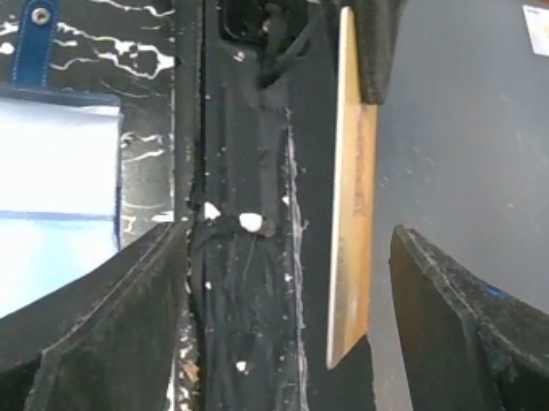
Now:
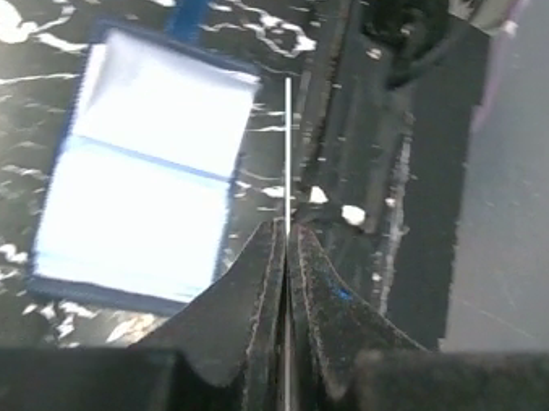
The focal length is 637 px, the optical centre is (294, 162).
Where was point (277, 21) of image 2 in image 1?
[131, 45]
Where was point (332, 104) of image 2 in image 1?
[206, 116]
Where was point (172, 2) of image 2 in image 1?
[12, 48]
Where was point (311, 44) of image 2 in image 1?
[171, 61]
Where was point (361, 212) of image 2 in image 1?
[259, 217]
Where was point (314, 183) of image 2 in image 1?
[205, 199]
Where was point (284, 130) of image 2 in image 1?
[160, 153]
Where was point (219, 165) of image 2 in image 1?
[98, 205]
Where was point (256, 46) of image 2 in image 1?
[114, 74]
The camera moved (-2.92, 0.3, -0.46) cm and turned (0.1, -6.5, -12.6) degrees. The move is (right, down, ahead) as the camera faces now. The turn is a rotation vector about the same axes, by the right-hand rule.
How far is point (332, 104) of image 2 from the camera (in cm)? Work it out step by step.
Same point in image 1: (206, 116)
Lens distortion: small
Corrected for the turn = (206, 116) rotated by (-0.1, 6.5, 12.6) degrees = (290, 107)
Parallax in x = 290 - 332 = -42 px
Pixels from centre = 290 - 294 = -4 px
Depth = (focal length * move right - pixels from centre * move ahead) / parallax = (637 * (-2.92) - (-4) * (-0.46)) / (-42) = (-1860.04 - 1.84) / (-42) = -1861.88 / (-42) = 44.3 cm
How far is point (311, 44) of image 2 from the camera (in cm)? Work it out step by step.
Same point in image 1: (171, 61)
Lens distortion: small
Corrected for the turn = (171, 61) rotated by (-0.1, 6.5, 12.6) degrees = (268, 47)
Parallax in x = 268 - 311 = -43 px
Pixels from centre = 268 - 294 = -26 px
Depth = (focal length * move right - pixels from centre * move ahead) / parallax = (637 * (-2.92) - (-26) * (-0.46)) / (-43) = (-1860.04 - 11.96) / (-43) = -1872 / (-43) = 43.5 cm
